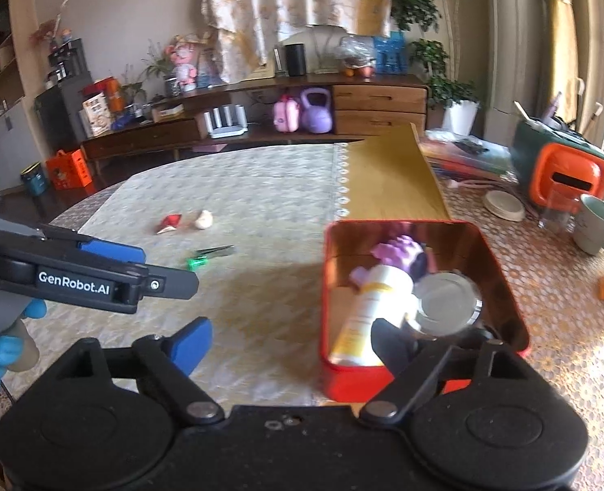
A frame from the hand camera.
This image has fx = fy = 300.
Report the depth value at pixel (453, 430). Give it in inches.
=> It's about 1.8 inches away.
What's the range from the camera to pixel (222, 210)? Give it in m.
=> Roughly 0.498 meters.
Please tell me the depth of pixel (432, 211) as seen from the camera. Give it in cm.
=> Its depth is about 44.5 centimeters.
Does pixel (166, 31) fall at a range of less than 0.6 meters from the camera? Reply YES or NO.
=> NO.
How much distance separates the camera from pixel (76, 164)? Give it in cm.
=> 183.7 centimeters or so.
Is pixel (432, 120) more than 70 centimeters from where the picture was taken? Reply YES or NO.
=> YES.
